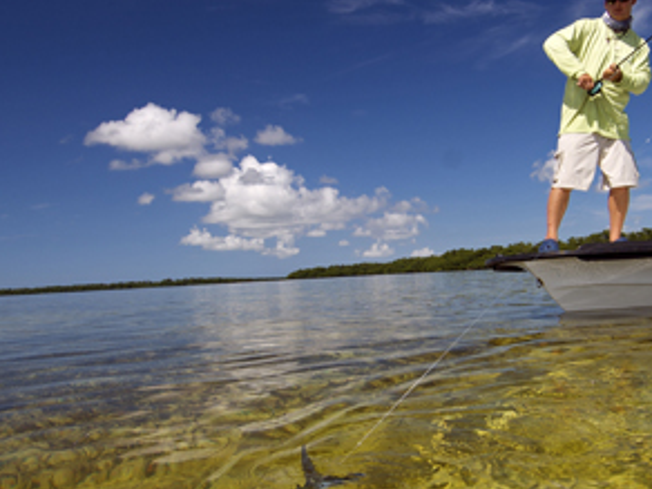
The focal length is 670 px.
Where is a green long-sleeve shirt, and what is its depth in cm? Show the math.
Location: (595, 61)
Edge pixels: (592, 21), (606, 135)
Span in the image = sqrt((606 - 592)**2 + (135 - 21)**2) = 115 px
Real span ~ 73.8 cm
Distance from the camera = focal length * real span / span in the image = 670 * 73.8 / 115 = 430.0 cm
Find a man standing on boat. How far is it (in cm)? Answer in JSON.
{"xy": [597, 106], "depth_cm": 428.7}
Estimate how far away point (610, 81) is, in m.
4.19
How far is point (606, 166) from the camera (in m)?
4.33
